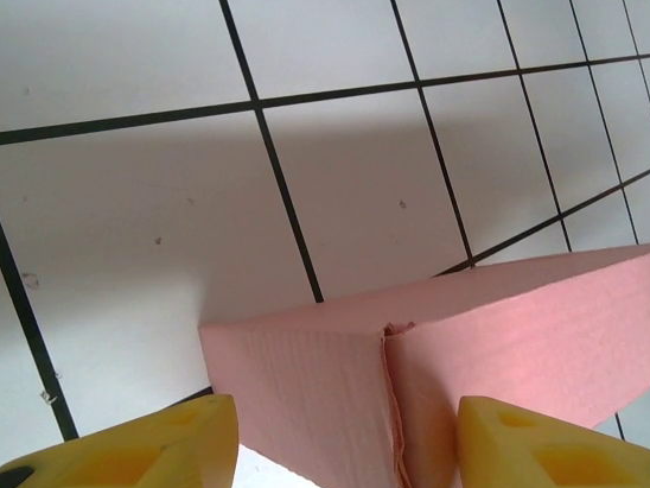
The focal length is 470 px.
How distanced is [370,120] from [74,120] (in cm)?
12.9

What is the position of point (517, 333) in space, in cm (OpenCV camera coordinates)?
(4.4, 2.0, 10.5)

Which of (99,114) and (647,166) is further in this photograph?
(647,166)

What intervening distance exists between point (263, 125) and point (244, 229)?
4.5 cm

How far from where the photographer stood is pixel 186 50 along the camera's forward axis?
182 millimetres

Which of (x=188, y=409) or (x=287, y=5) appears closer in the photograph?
(x=188, y=409)

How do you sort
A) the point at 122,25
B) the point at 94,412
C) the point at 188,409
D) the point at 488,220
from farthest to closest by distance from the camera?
the point at 488,220 > the point at 122,25 > the point at 94,412 > the point at 188,409

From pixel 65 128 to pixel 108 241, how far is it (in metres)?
0.039

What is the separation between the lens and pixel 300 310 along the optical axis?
180 millimetres

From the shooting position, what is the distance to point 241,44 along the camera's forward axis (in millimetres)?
195

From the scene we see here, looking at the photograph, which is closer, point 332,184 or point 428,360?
point 428,360

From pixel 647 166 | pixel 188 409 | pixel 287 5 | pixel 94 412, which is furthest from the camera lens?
pixel 647 166

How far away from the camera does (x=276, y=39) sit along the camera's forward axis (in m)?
0.205

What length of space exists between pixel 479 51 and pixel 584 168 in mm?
124

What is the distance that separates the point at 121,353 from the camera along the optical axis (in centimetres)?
15.6

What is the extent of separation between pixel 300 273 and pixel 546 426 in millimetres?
131

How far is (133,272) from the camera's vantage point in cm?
16.1

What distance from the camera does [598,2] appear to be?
38.6 centimetres

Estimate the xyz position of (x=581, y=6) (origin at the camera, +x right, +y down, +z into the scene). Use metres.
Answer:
(0.205, -0.190, 0.367)

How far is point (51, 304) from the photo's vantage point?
147mm

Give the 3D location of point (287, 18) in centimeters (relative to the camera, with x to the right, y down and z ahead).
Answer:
(-1.7, -10.0, 21.0)

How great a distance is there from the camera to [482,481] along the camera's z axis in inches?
3.01

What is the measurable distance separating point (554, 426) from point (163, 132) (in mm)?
155
